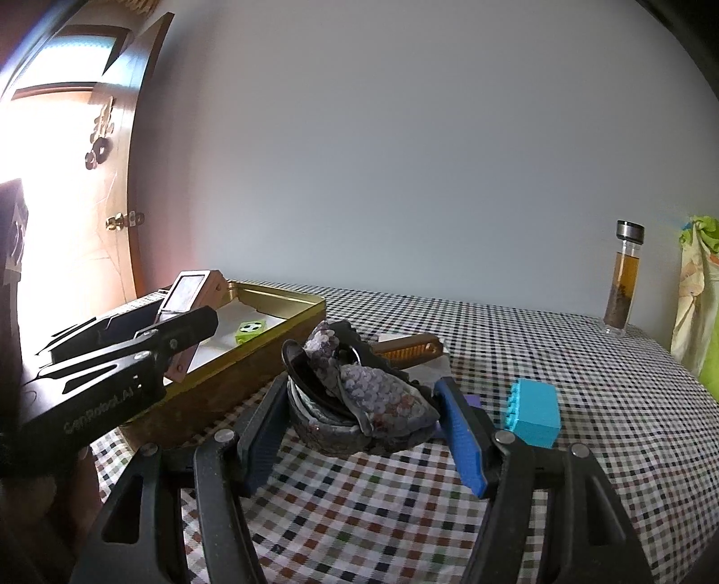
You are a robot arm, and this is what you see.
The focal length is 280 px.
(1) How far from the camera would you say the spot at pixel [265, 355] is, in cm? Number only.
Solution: 25.0
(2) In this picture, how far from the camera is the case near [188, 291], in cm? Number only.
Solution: 14.8
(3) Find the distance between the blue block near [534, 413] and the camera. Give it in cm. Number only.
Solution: 16.7
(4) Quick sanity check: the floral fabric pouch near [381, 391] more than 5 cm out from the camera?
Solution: Yes.
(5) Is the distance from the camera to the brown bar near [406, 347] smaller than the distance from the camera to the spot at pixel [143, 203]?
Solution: Yes.
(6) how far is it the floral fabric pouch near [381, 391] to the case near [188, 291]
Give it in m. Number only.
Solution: 0.133
